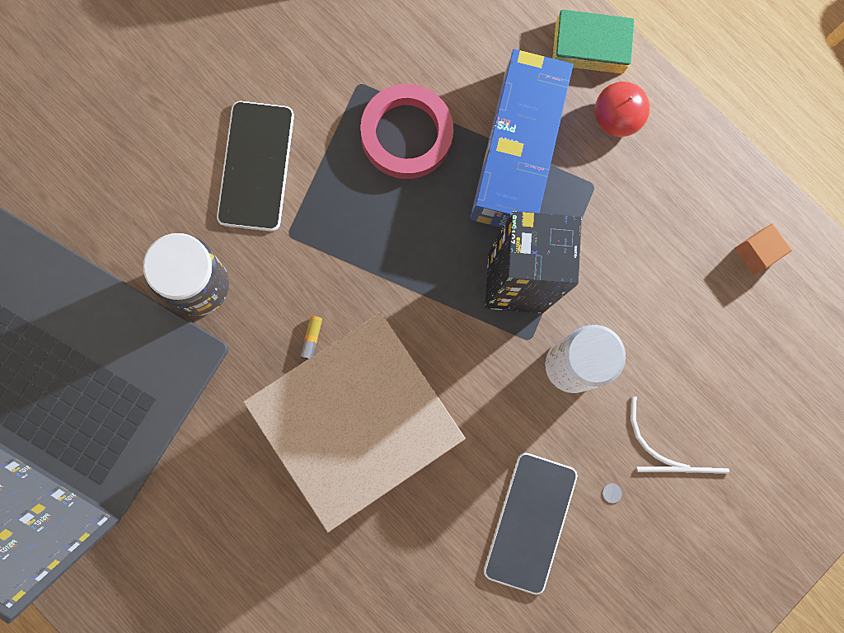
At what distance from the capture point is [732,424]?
1125mm

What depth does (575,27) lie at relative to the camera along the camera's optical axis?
1151 mm

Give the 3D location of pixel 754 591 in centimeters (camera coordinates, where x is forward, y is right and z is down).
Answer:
(109.8, 38.6, 31.9)

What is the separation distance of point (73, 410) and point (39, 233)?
0.211 m

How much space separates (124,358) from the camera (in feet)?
3.569

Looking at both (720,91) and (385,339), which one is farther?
(720,91)

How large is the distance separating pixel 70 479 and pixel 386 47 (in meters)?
0.633

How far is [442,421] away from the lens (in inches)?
40.06

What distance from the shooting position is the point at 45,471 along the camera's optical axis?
1.065 metres

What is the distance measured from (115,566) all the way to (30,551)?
13.7 cm

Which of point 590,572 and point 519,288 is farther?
point 590,572

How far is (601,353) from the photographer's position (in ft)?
3.298

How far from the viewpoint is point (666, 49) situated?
2113 mm

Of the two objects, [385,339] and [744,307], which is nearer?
[385,339]

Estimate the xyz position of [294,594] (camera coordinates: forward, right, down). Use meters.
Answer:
(1.072, -0.144, 0.315)

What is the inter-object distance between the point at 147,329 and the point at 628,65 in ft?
2.152

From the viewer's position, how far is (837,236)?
116.5cm
